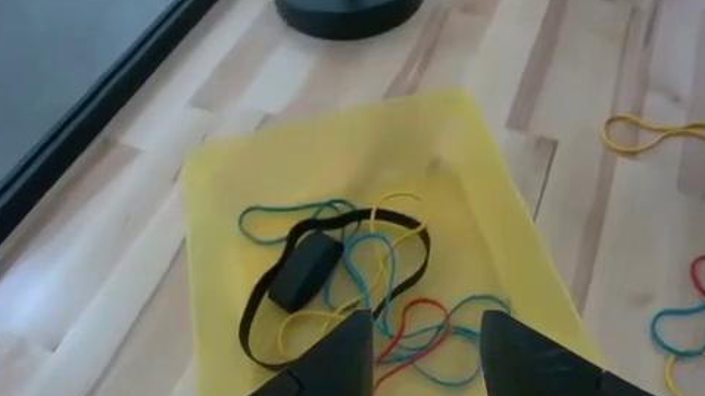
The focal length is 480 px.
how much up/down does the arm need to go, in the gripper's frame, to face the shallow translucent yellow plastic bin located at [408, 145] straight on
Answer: 0.008 meters up.
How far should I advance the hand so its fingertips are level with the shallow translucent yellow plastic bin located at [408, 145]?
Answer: Around 0.251 meters.
